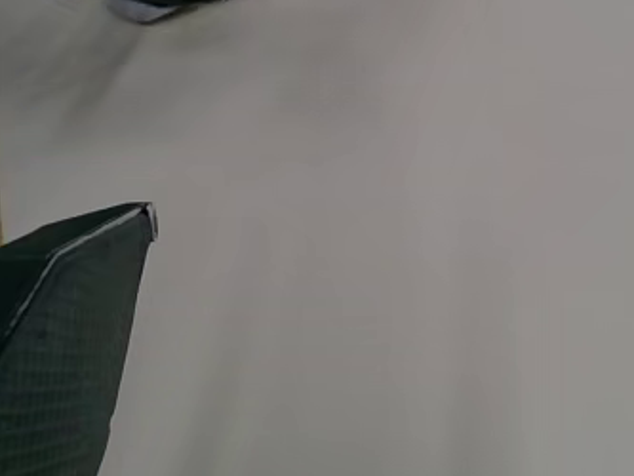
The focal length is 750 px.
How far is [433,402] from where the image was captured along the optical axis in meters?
0.245

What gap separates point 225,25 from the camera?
463 millimetres

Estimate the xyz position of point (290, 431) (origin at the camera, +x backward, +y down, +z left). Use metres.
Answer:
(-0.251, 0.062, 0.008)

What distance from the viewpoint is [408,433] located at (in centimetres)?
24.0

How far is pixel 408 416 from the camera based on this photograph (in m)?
0.244

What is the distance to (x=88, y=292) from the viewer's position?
84 mm

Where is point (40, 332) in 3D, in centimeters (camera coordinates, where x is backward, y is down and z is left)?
(-7.2, 0.8, 2.5)

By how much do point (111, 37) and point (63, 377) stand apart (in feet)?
1.472

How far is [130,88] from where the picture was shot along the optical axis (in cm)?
43.6

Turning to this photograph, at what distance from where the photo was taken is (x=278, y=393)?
0.263 meters

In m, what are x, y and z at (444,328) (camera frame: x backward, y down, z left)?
(-0.263, 0.031, -0.045)

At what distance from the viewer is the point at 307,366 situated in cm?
26.7

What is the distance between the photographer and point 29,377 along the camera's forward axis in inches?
2.75

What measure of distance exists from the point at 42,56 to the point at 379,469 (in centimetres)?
36.9
